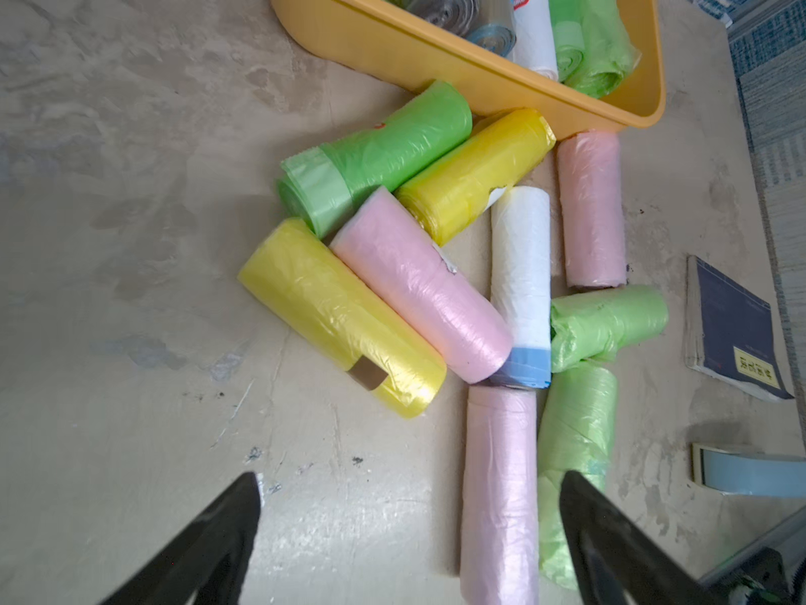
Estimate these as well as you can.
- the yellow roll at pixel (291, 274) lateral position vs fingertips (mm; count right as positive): -63
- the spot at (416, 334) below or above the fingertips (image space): above
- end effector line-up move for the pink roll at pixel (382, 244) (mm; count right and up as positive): (-17, 22)
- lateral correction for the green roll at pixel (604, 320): right
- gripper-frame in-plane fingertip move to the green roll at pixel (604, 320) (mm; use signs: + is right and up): (153, -50)
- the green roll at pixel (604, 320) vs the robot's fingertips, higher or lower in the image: higher
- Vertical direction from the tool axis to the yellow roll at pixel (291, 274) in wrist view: up
